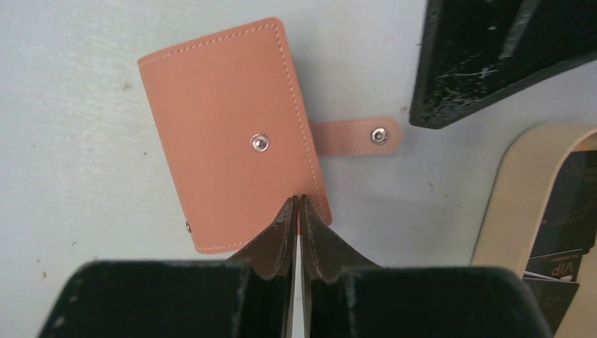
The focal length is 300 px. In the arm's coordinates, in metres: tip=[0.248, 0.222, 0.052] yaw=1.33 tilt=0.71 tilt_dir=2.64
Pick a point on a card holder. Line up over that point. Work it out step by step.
Card holder: at (220, 81)
Going straight down, the gripper lands at: (283, 183)
Error right in the picture ≈ -0.034 m
Error up in the picture ≈ 0.058 m
Picture right, in the arm's axes = (cos(yaw), sin(yaw)) = (cos(1.33), sin(1.33)) = (0.238, 0.971)
Picture up, in the arm's axes = (-sin(yaw), cos(yaw)) = (-0.971, 0.238)
Move = error right * picture right + error up * picture up = -0.034 * (0.238, 0.971) + 0.058 * (-0.971, 0.238) = (-0.064, -0.019) m
New position = tip + move = (0.248, 0.222) + (-0.064, -0.019) = (0.184, 0.203) m
Length of the move = sqrt((-0.064)^2 + (-0.019)^2) = 0.067 m
Lined up to begin with (within 0.02 m)? 0.067 >= 0.02, so no
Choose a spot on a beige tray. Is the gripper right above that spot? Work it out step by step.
Beige tray: at (538, 153)
Going straight down, the gripper lands at: (283, 183)
Error right in the picture ≈ 0.157 m
Error up in the picture ≈ 0.019 m
Picture right, in the arm's axes = (cos(yaw), sin(yaw)) = (cos(1.33), sin(1.33)) = (0.238, 0.971)
Picture up, in the arm's axes = (-sin(yaw), cos(yaw)) = (-0.971, 0.238)
Move = error right * picture right + error up * picture up = 0.157 * (0.238, 0.971) + 0.019 * (-0.971, 0.238) = (0.019, 0.157) m
New position = tip + move = (0.248, 0.222) + (0.019, 0.157) = (0.267, 0.379) m
Length of the move = sqrt(0.019^2 + 0.157^2) = 0.158 m
Lined up (within 0.02 m)? 0.158 >= 0.02, so no
